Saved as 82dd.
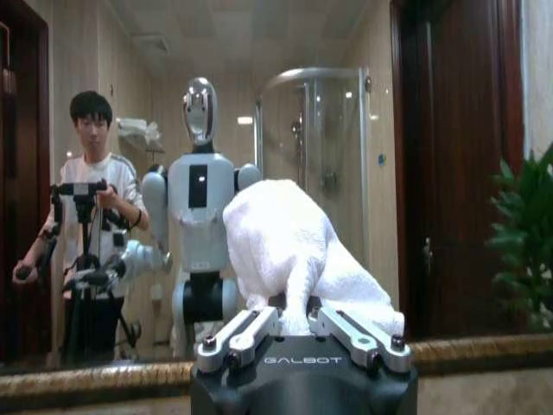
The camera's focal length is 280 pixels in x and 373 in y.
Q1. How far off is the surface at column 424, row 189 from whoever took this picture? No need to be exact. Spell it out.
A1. One hundred sixty-two centimetres

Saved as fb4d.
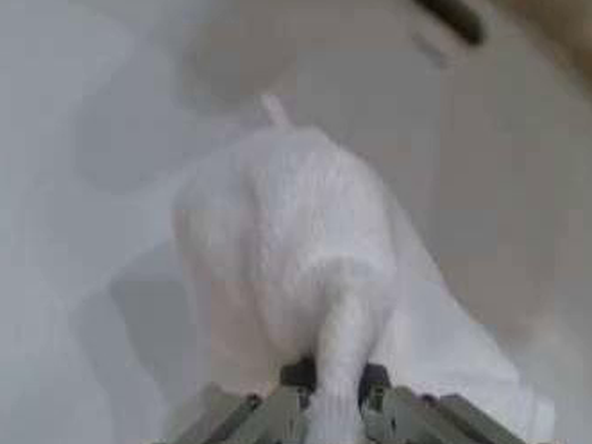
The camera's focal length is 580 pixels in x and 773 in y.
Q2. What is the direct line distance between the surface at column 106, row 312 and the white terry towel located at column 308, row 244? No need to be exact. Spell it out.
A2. Fourteen centimetres

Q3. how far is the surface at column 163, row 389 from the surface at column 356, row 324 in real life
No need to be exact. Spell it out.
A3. Twelve centimetres

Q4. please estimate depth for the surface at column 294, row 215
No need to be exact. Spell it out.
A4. Twenty centimetres

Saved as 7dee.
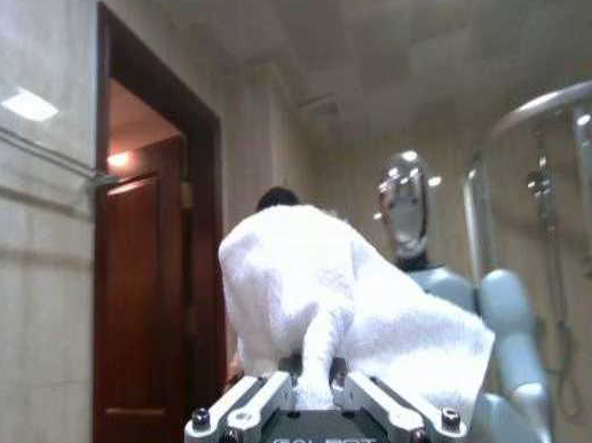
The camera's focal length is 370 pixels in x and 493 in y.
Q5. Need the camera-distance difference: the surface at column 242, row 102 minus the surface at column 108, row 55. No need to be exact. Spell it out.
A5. Seventy-three centimetres

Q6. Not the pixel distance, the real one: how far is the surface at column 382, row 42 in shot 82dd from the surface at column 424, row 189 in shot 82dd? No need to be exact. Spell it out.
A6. Eighty-eight centimetres

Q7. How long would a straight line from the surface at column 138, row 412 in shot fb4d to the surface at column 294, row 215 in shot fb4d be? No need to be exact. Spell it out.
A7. Eleven centimetres

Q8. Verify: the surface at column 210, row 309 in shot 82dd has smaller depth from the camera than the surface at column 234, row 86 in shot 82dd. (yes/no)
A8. Yes

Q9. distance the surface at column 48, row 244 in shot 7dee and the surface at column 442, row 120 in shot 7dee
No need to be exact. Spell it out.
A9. Two hundred forty-five centimetres

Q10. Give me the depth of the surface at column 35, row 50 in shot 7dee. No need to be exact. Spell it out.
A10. One hundred four centimetres

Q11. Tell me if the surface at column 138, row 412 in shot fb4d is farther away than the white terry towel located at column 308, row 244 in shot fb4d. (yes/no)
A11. Yes

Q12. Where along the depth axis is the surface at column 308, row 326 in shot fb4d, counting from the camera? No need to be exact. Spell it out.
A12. Nineteen centimetres

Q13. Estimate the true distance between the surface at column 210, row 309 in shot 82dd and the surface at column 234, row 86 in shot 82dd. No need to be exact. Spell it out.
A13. Two hundred seventeen centimetres

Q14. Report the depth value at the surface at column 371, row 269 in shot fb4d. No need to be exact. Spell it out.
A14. Nineteen centimetres

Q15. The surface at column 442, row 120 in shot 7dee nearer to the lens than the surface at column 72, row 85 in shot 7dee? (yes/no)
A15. No

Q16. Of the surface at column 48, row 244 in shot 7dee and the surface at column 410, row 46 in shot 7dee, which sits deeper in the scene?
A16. The surface at column 410, row 46 in shot 7dee

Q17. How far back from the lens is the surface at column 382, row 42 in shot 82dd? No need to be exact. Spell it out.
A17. One hundred ninety-seven centimetres

